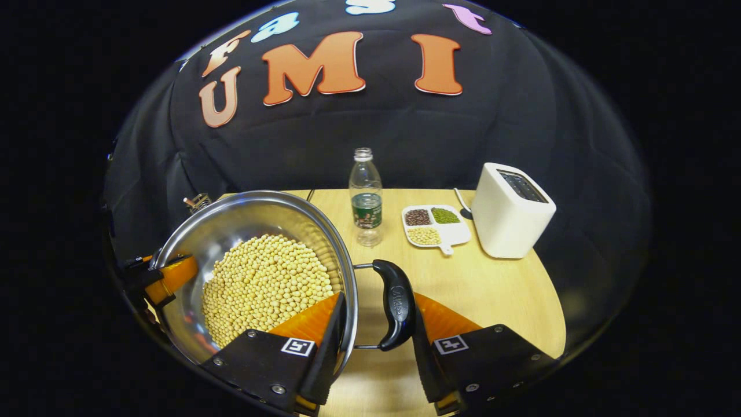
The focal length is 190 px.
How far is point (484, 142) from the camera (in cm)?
53.6
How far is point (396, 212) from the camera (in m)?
0.509
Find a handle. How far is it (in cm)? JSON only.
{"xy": [400, 307], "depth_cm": 10.6}
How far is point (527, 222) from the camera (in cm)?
25.2
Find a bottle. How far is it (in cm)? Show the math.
Position in the image: (366, 187)
Opposite edges: (351, 197), (381, 197)
Apparent span = 381 - 351 = 30 px
Actual span ~ 5.4 cm
Distance = focal length * actual span / apparent span = 190 * 5.4 / 30 = 34.2 cm
